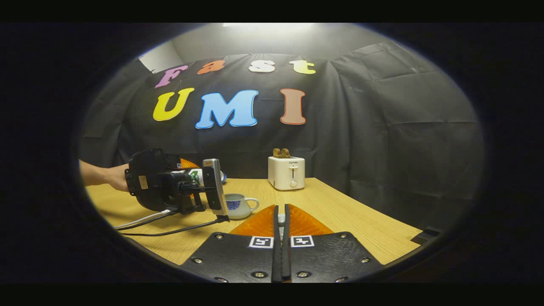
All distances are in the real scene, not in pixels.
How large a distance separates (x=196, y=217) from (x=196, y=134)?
23.90 inches

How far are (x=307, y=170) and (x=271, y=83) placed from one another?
0.649 m

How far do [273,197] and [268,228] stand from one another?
0.370 metres

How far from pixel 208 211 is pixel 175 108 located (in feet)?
2.711

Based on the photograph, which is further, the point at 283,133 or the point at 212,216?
the point at 283,133

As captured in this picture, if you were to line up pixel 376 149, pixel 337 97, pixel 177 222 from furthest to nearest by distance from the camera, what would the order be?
pixel 337 97 > pixel 376 149 > pixel 177 222

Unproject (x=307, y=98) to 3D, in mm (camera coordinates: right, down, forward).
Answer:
(221, -457, 677)

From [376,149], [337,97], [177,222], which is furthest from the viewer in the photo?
[337,97]

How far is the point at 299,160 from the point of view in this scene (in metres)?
0.506

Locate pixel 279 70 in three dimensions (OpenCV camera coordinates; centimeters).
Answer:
(4.5, -70.7, 63.1)

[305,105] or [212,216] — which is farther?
[305,105]

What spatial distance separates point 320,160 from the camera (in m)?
0.736

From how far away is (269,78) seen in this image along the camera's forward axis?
0.639 m

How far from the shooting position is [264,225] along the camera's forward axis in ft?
0.302

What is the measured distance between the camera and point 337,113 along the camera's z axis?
2.185 ft

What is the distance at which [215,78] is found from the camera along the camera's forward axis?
0.610 metres

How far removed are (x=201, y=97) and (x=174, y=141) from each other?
0.381 metres

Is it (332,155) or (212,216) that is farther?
(332,155)

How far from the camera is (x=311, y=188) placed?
55.8cm

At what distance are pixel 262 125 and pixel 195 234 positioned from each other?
655 millimetres

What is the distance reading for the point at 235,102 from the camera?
65.1cm

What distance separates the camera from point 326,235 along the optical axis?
64 mm

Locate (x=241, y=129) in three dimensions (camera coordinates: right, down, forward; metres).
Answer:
(-0.173, -0.214, 0.682)
